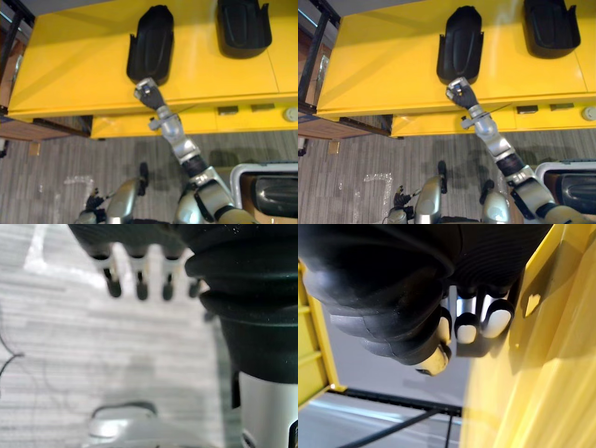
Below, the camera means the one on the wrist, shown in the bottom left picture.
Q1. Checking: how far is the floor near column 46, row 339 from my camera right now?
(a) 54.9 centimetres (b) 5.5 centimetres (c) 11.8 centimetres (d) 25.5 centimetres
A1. a

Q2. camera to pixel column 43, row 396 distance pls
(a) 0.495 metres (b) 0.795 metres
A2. a

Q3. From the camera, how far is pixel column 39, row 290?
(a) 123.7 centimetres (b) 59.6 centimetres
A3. b

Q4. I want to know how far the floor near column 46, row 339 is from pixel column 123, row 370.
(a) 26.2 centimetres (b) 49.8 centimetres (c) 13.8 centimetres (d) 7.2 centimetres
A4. a

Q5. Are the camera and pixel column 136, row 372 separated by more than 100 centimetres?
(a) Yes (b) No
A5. b

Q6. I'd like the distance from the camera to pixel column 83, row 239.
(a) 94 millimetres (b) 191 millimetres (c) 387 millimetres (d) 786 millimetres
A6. a

